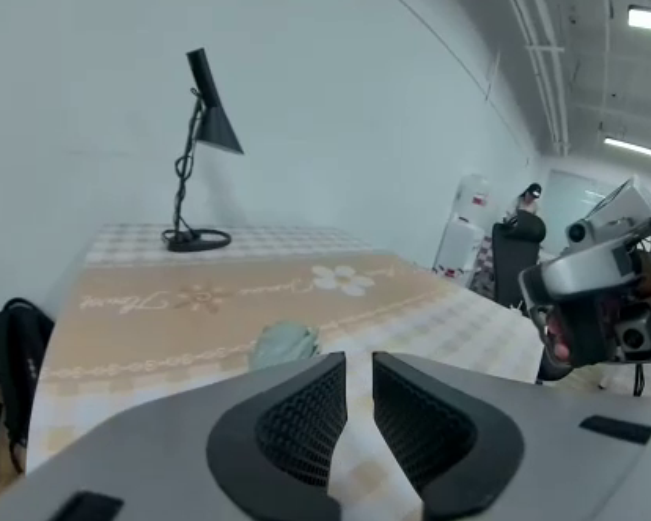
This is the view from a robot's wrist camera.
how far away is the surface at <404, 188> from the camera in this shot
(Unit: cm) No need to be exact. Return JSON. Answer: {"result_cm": 146}
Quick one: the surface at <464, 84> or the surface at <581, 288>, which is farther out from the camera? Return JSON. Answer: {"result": "surface at <464, 84>"}
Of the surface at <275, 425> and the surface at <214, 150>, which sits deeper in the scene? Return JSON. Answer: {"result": "surface at <214, 150>"}
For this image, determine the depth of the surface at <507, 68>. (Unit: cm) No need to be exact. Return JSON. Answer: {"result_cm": 163}
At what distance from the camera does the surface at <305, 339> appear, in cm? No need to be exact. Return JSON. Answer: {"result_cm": 32}
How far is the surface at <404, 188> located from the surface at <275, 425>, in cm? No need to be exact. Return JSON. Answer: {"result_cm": 158}
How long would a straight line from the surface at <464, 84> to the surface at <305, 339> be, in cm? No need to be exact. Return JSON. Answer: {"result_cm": 217}
